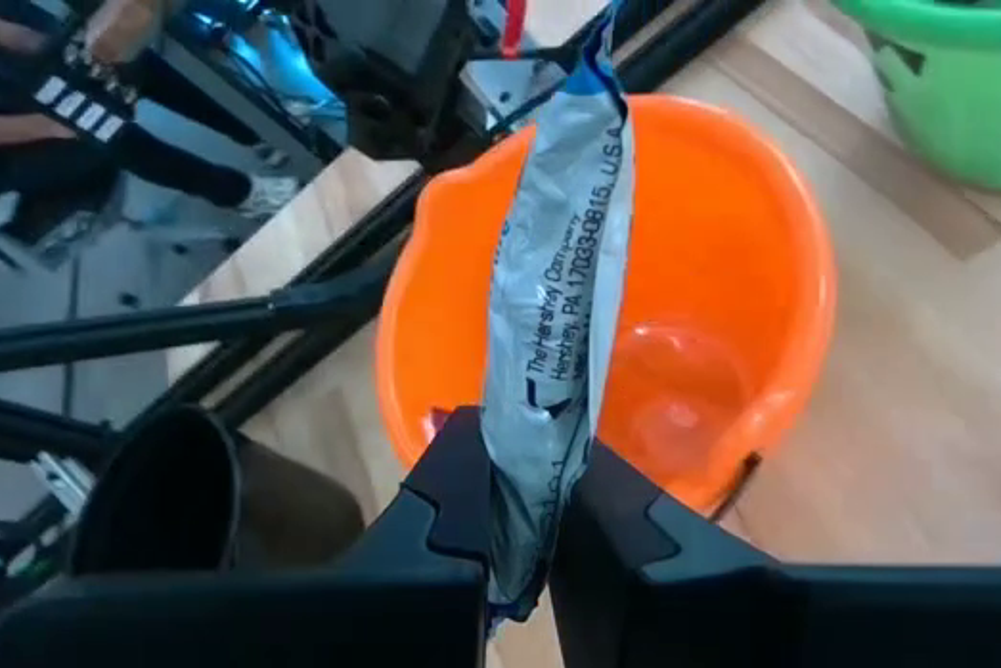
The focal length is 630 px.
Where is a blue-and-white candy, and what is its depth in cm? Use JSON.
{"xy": [561, 288], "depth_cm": 7.9}
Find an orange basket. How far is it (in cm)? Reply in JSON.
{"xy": [703, 305], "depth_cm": 30.0}
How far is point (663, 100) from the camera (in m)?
0.22
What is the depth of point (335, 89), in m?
0.34
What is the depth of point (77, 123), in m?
1.44
